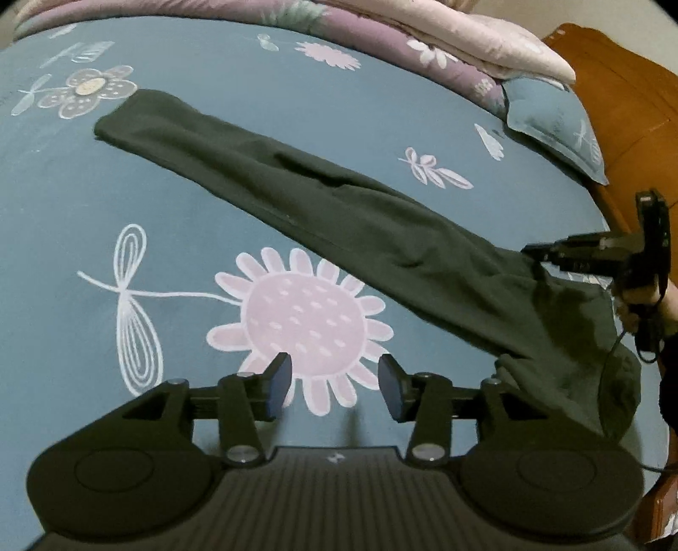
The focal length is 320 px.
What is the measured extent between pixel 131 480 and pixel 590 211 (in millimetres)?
1031

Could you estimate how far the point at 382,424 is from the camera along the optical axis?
22.1cm

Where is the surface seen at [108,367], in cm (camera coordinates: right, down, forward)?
(-15.8, 5.7, 17.3)

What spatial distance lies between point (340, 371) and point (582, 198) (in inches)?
35.89

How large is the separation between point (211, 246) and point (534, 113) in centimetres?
85.4

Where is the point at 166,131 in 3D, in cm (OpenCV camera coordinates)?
(-19.1, -17.4, 28.8)

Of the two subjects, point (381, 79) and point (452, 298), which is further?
point (381, 79)

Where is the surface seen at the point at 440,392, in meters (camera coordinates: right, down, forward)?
(0.034, 0.034, 0.094)

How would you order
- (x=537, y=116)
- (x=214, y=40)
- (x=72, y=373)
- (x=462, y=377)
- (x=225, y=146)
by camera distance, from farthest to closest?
(x=537, y=116), (x=214, y=40), (x=225, y=146), (x=462, y=377), (x=72, y=373)

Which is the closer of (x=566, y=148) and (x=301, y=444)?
(x=301, y=444)

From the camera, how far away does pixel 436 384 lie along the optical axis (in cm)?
10.0

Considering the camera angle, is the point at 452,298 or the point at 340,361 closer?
the point at 340,361

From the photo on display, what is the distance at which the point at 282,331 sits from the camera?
0.233m

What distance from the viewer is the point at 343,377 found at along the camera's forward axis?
23.1cm

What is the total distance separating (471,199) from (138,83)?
0.530m

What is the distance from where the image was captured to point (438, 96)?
0.629 meters

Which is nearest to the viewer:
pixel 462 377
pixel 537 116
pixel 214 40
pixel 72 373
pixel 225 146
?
pixel 72 373

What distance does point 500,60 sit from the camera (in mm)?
631

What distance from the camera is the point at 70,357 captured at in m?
0.164

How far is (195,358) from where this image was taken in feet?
0.656

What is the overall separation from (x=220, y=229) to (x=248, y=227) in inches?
1.00

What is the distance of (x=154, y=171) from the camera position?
0.863ft

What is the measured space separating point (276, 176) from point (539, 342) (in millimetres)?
338
